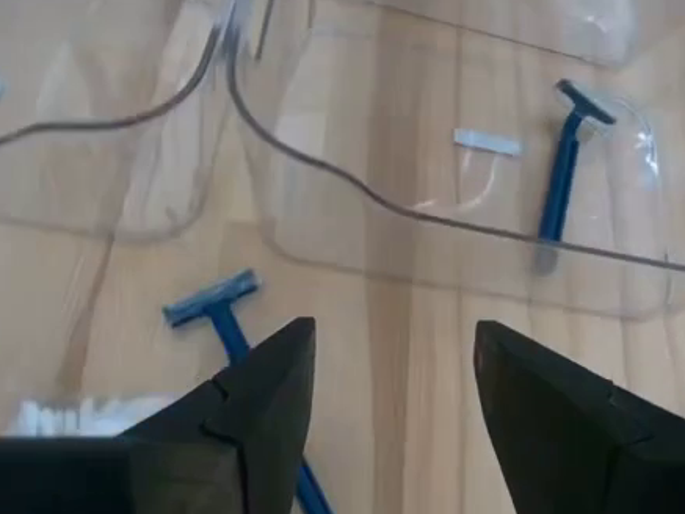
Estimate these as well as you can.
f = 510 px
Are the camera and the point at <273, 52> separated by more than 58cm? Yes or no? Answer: No
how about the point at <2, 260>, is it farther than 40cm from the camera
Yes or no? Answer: No
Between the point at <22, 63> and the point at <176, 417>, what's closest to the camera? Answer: The point at <176, 417>
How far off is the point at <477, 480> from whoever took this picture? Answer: 22.6cm
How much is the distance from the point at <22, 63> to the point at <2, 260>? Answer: 10.2cm
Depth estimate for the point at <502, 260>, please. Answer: 26.5cm
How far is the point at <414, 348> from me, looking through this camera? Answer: 23.9cm
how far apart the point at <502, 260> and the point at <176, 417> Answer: 22.7cm
